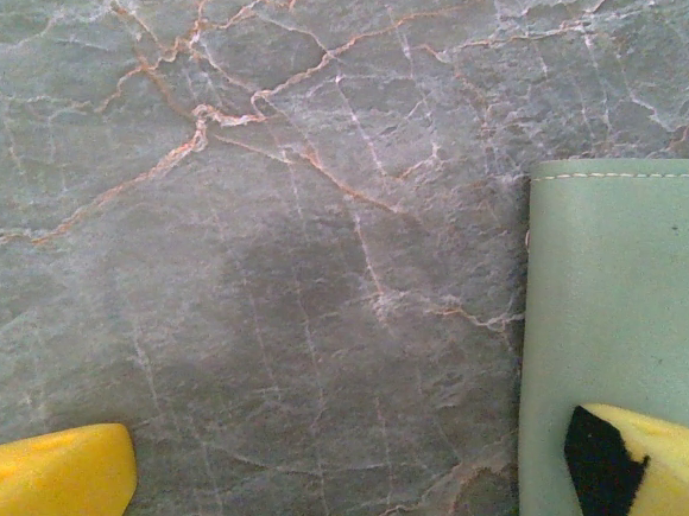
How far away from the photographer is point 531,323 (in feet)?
0.318

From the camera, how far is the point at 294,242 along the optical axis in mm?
98

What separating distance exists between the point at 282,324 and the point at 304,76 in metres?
0.052

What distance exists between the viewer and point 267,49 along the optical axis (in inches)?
3.85

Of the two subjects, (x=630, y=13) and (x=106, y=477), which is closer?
(x=106, y=477)

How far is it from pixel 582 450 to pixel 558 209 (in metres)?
0.046

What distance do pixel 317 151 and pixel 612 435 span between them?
0.249 feet

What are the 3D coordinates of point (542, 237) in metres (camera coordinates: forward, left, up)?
(0.094, -0.040, 0.004)

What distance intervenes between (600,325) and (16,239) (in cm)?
11.6

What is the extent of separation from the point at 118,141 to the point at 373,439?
0.267 ft

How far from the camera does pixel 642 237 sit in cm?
9.0

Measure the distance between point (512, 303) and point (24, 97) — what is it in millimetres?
110

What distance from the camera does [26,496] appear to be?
0.215 feet

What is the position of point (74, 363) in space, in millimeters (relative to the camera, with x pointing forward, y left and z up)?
(92, 54, -21)

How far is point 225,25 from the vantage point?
0.317 ft

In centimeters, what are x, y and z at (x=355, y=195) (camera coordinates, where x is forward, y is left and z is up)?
(9.9, -0.2, 1.3)

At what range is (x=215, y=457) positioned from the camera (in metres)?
0.095

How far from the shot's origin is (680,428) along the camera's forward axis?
0.258 feet

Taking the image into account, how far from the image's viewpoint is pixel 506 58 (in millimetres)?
104

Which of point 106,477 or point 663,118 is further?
point 663,118
